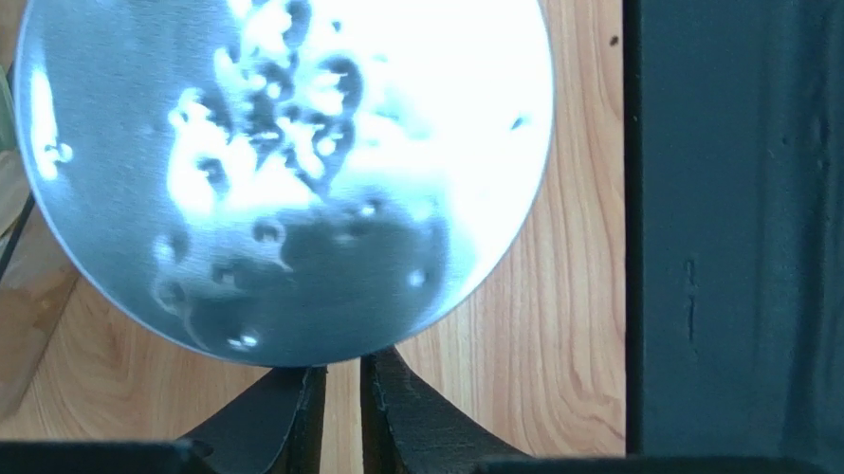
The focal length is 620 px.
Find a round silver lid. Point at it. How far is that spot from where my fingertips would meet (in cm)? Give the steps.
Where the fingertips would meet: at (344, 338), depth ≈ 14.9 cm
Round silver lid: at (284, 127), depth ≈ 10.1 cm
Forward = object depth - fingertip depth = 10.1 - 14.9 = -4.8 cm
Right of the fingertips ≈ -0.9 cm
Down from the fingertips ≈ -4.1 cm
Straight-line distance = √(forward² + right² + down²) = √((-4.8)² + (-0.9)² + (-4.1)²) = 6.4 cm
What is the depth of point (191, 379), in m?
0.205
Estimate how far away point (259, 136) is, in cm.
10.1
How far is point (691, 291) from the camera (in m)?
0.207
